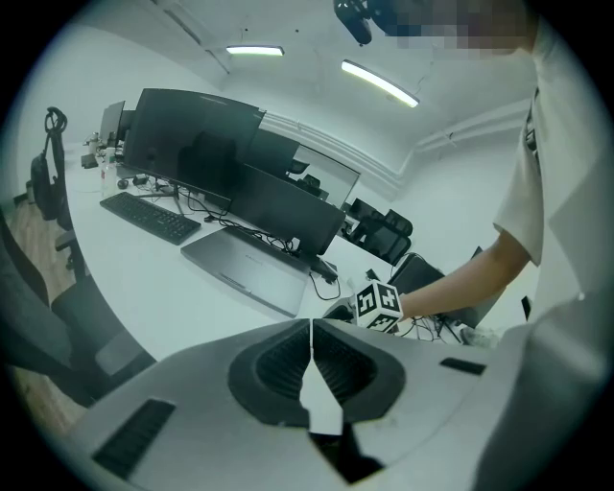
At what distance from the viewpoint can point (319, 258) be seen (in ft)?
2.153

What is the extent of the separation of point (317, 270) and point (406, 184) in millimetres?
3533

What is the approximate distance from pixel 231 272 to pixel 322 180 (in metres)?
3.518

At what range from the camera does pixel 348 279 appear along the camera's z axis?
2.128 feet

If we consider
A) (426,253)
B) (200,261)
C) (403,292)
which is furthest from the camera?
(426,253)

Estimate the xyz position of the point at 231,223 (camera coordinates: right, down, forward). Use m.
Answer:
(-0.337, -0.094, 0.594)

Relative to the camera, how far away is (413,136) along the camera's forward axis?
2.327 meters

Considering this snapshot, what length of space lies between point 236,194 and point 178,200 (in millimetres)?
284

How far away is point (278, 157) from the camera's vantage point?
69.3 centimetres

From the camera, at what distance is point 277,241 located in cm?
64.9

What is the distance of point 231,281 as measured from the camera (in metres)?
0.327

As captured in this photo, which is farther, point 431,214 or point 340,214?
point 431,214

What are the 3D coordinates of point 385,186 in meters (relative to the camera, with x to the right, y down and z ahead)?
(1.848, -1.411, 3.108)

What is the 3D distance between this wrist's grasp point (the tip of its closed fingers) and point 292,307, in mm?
266

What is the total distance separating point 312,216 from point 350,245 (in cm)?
69.6

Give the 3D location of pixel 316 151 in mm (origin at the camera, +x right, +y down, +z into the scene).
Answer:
(192, -2279, 3144)

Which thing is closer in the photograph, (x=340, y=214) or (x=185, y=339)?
(x=185, y=339)

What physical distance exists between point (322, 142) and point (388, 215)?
7.942 feet

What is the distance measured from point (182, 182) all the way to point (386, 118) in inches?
150.15

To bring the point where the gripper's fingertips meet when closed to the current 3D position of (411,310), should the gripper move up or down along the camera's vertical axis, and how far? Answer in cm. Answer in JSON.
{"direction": "down", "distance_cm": 9.1}

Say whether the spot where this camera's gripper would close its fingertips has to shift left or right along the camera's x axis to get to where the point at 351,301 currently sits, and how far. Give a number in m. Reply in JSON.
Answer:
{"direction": "right", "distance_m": 0.086}

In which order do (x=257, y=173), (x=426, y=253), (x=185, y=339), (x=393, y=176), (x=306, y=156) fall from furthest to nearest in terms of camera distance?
1. (x=306, y=156)
2. (x=393, y=176)
3. (x=426, y=253)
4. (x=257, y=173)
5. (x=185, y=339)

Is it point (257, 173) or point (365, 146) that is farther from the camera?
point (365, 146)

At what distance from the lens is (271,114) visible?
2.412 m

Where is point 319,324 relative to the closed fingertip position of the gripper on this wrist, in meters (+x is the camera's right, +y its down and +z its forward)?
(0.001, 0.005, -0.012)

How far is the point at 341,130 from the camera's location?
2.644 metres

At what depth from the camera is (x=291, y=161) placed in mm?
712
